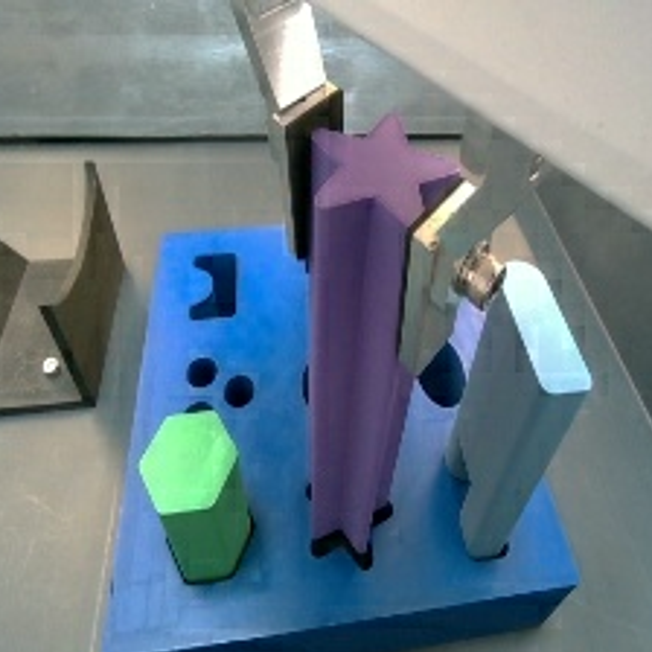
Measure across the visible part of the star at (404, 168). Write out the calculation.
Real size ≈ 3.9 cm
Opposite edges: (318, 168), (455, 168)
Size in pixels = 455 - 318 = 137 px
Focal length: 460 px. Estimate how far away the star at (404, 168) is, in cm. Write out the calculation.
Depth = focal length * real size / size in pixels = 460 * 3.9 / 137 = 13.1 cm
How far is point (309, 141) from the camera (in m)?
0.14
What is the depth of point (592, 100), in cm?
6.4
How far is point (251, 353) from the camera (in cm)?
28.8
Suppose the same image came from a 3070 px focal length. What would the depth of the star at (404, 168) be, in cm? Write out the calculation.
Depth = focal length * real size / size in pixels = 3070 * 3.9 / 137 = 87.4 cm
